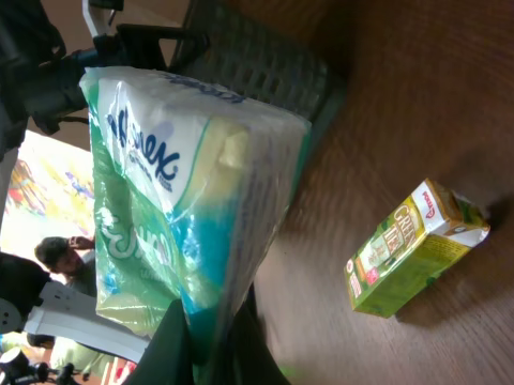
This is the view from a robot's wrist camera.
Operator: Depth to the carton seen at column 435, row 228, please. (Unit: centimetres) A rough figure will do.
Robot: Close to 26cm.
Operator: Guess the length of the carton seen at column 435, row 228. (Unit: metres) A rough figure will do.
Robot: Approximately 0.14m.
